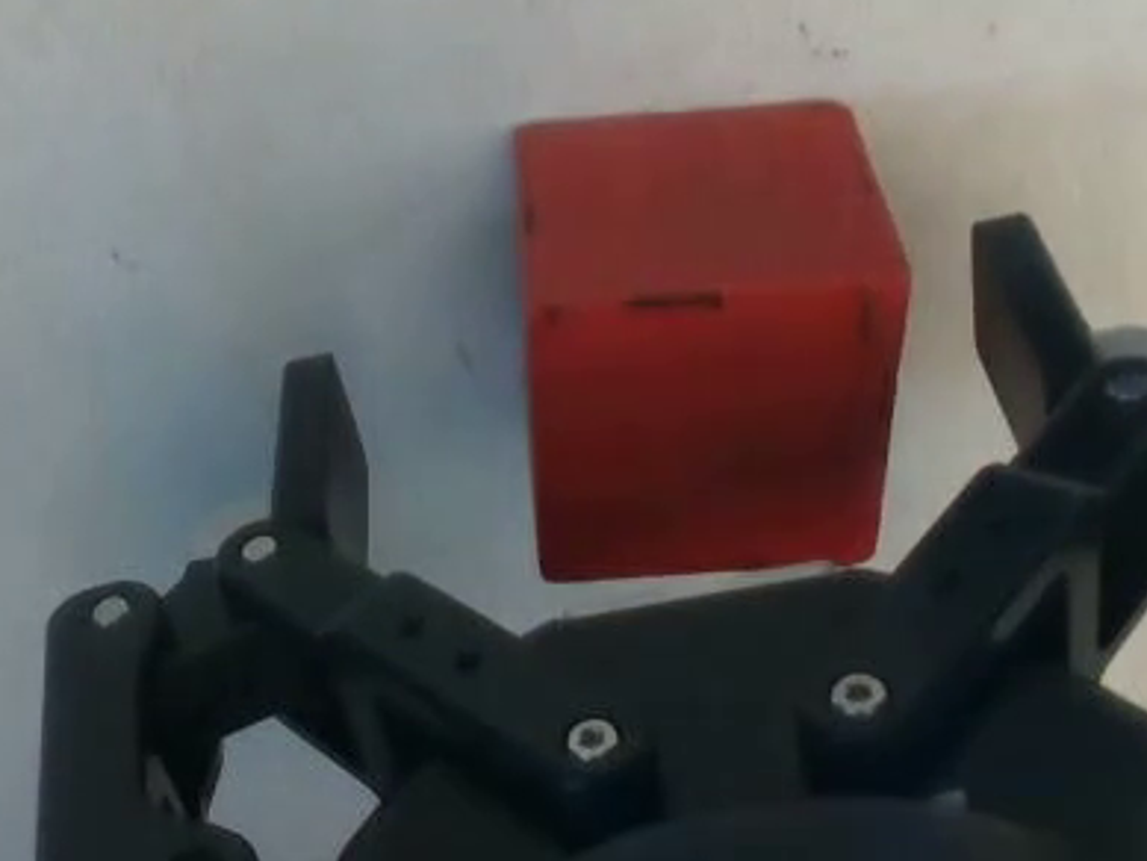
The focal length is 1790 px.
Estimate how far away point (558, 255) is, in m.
0.24
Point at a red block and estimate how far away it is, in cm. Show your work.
Position in the image: (700, 328)
Edges: (529, 354), (903, 328)
Span in the image = sqrt((903 - 529)^2 + (354 - 328)^2) = 375 px
Physical span: about 4.7 cm
Depth = focal length * physical span / span in the image = 1790 * 4.7 / 375 = 22.4 cm
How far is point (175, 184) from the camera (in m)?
0.28
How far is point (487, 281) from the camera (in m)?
0.29
